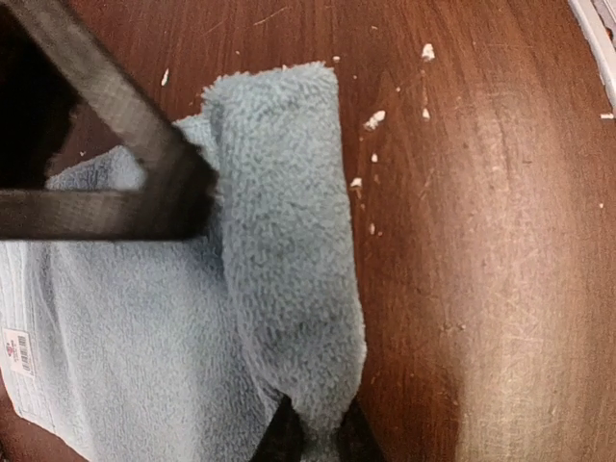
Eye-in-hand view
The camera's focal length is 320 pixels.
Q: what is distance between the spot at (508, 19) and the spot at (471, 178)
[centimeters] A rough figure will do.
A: ~7 cm
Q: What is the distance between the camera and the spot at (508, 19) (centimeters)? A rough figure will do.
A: ~9 cm
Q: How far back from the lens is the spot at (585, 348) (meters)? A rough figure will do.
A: ~0.08 m
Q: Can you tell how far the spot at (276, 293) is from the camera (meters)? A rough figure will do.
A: ~0.08 m
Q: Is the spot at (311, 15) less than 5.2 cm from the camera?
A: No
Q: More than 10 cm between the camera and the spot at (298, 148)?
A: No
